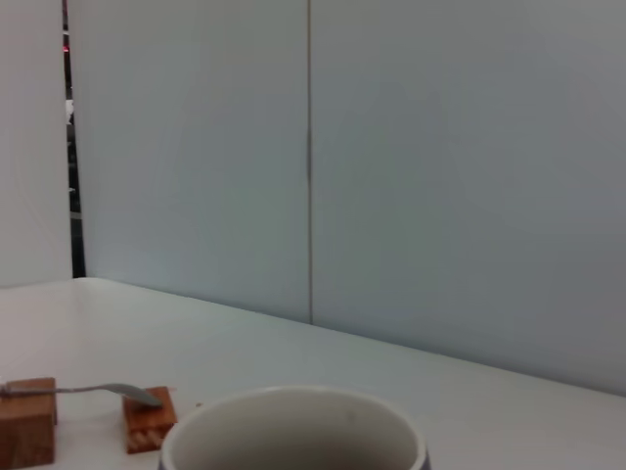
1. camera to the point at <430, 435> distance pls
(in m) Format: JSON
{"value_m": 0.369}
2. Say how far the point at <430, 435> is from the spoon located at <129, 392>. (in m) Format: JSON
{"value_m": 0.186}
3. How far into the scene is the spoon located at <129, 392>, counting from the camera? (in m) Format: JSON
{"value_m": 0.361}
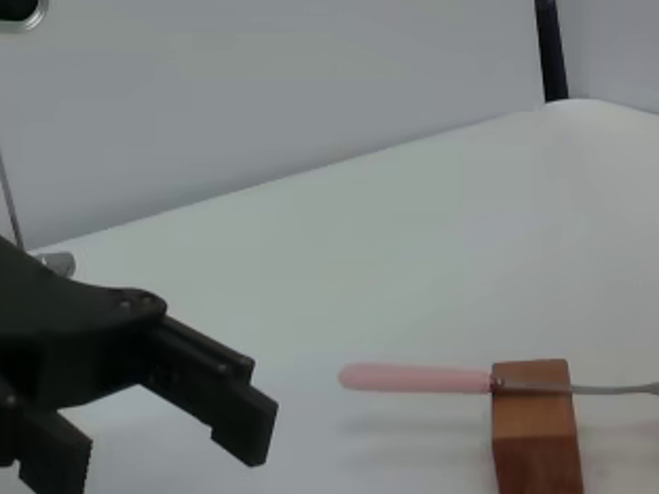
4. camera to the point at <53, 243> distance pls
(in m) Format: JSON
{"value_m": 0.840}
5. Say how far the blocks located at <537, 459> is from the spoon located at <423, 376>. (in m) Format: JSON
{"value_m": 0.072}
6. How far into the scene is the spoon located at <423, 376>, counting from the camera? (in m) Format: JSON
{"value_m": 0.521}
